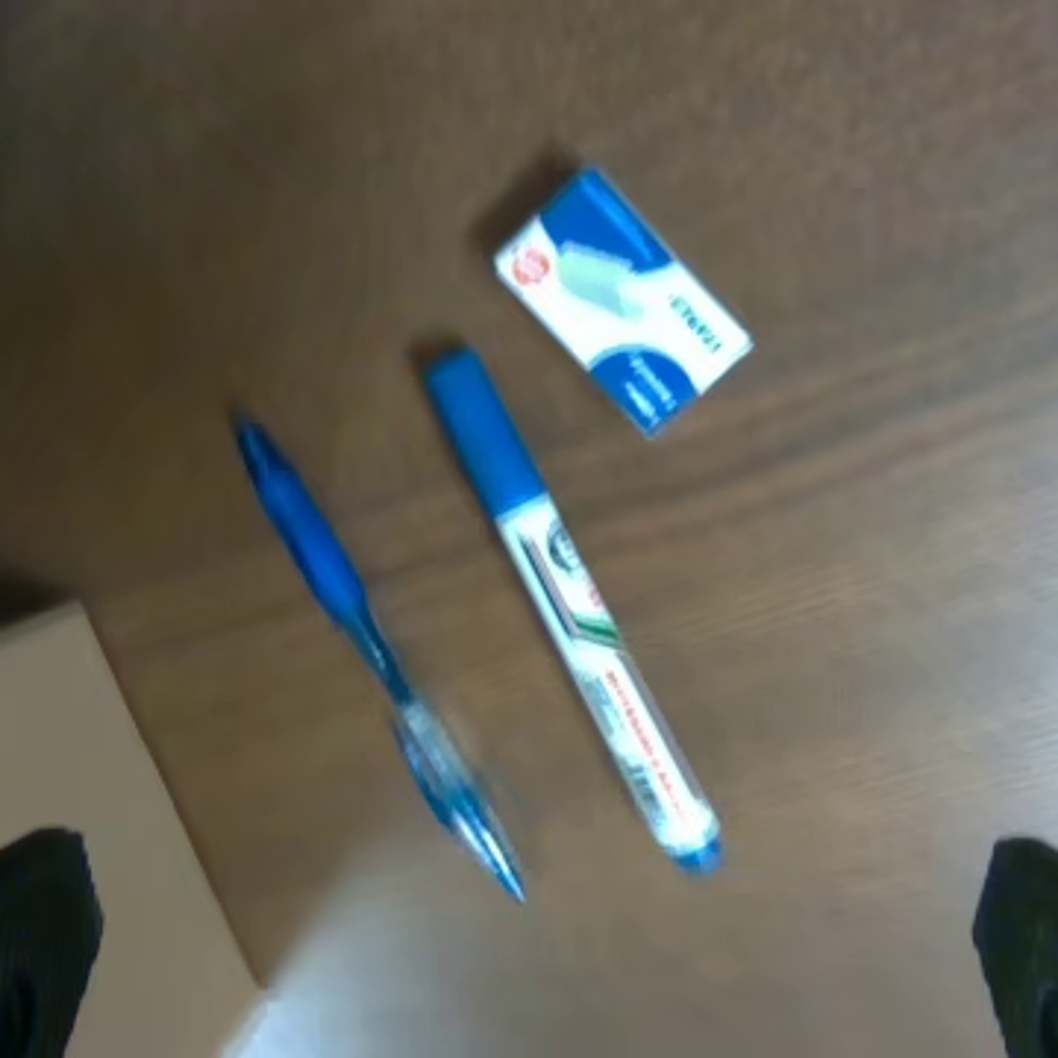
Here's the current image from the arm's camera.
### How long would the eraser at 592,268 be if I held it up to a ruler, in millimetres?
~52 mm

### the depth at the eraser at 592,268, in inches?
~8.2 in

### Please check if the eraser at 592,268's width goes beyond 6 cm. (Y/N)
N

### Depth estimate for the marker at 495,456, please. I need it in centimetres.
~22.4 cm

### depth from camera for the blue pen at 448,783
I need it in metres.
~0.253 m

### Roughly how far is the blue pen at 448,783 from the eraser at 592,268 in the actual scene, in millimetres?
~137 mm

